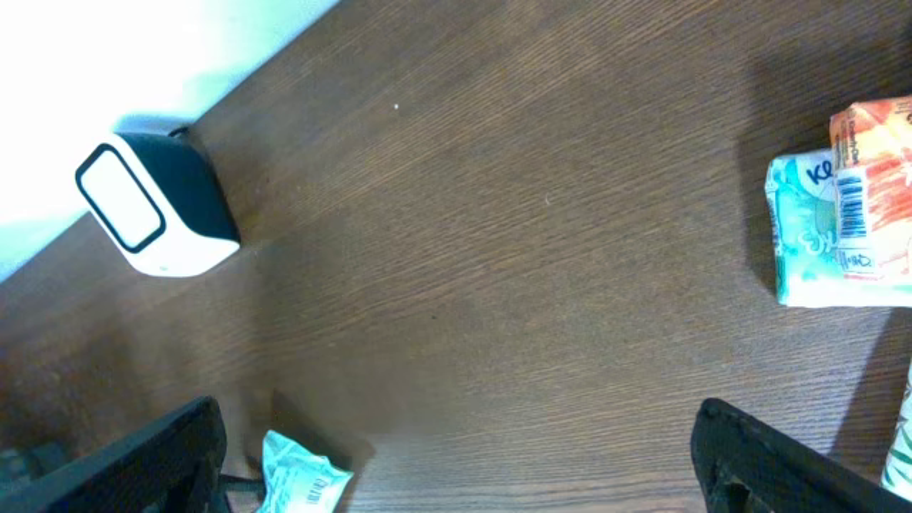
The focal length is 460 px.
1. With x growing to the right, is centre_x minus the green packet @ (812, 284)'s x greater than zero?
no
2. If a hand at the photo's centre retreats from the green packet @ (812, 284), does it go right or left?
left
